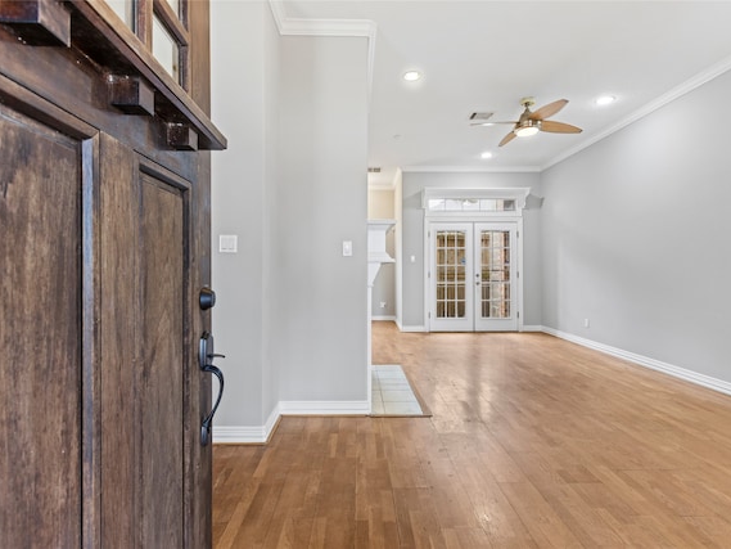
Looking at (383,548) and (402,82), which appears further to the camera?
(402,82)

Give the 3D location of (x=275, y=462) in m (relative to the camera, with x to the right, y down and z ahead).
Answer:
(-0.50, 1.04, 2.08)

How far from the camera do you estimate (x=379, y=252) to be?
9.75 feet

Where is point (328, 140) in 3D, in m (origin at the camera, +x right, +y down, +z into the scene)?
(-0.28, -0.99, 2.78)

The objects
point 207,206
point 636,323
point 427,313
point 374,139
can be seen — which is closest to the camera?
point 207,206

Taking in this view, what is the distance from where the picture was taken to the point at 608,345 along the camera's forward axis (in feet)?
15.8

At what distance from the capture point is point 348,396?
2.75 metres

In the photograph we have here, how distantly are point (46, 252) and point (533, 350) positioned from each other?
539 cm

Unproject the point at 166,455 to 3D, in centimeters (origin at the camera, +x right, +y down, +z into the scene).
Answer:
(-37, 34, 70)

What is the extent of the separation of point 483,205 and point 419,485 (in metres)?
5.64

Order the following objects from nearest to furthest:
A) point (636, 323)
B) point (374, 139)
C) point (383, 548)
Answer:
point (383, 548), point (636, 323), point (374, 139)

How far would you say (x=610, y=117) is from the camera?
14.7ft

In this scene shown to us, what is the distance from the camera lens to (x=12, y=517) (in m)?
0.37

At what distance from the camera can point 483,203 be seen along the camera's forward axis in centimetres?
667

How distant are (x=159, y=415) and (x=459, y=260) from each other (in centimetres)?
632

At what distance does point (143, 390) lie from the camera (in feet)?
2.02

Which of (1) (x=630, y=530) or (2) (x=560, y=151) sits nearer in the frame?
(1) (x=630, y=530)

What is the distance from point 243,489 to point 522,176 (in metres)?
6.48

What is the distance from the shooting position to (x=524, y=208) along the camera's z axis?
6.58 meters

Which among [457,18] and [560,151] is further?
[560,151]

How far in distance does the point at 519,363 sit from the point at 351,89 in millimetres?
3411

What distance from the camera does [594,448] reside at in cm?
225

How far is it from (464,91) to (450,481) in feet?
11.8
